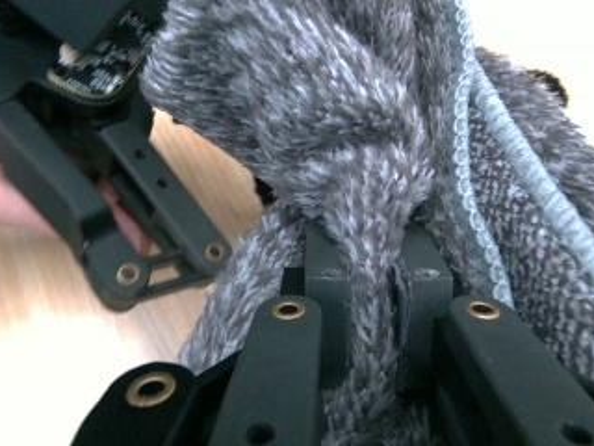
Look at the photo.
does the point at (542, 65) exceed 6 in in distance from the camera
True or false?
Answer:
True.
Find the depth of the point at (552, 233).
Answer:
Approx. 3.1 in.
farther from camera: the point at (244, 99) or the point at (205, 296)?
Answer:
The point at (205, 296).
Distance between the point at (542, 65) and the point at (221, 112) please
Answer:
Approx. 9.2 in.
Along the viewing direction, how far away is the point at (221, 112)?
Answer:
Approx. 3.8 in.
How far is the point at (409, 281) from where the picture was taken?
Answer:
Approx. 3.0 in.
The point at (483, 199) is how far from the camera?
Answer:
Approx. 3.5 in.
